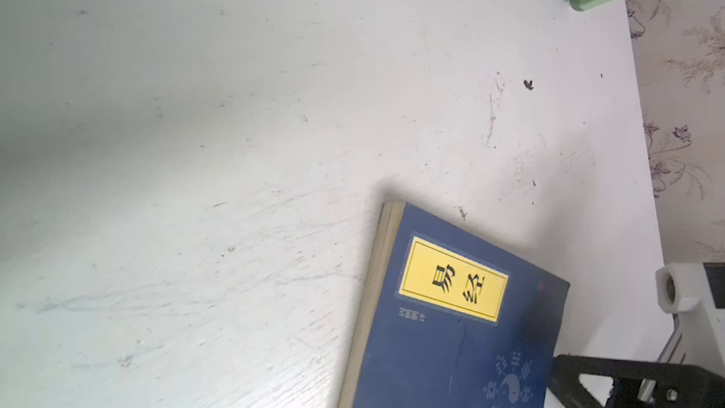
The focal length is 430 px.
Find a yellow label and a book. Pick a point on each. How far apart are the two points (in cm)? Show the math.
Yellow label: at (444, 279), depth ≈ 25.7 cm
Book: at (457, 327), depth ≈ 26.3 cm
Difference in the image plane ≈ 3.0 cm
Depth difference = 26.3 - 25.7 = 0.6 cm
Total distance = sqrt(difference in the image plane^2 + depth difference^2) = sqrt(3.0^2 + 0.6^2) = 3.1 cm
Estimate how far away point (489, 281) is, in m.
0.282
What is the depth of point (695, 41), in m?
0.525
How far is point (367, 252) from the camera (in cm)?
23.6
